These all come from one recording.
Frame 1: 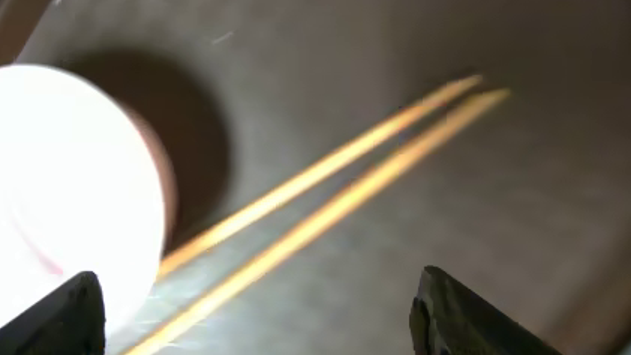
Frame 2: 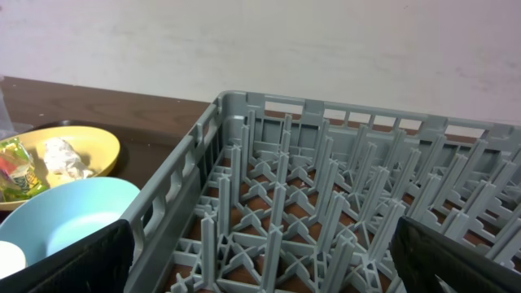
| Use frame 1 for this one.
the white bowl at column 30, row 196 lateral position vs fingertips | Left by 11.5 cm. |
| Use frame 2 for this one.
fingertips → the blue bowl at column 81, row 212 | 27.8 cm. |
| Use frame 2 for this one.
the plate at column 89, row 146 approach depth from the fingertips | 30.5 cm. |
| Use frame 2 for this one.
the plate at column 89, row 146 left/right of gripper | Left. |
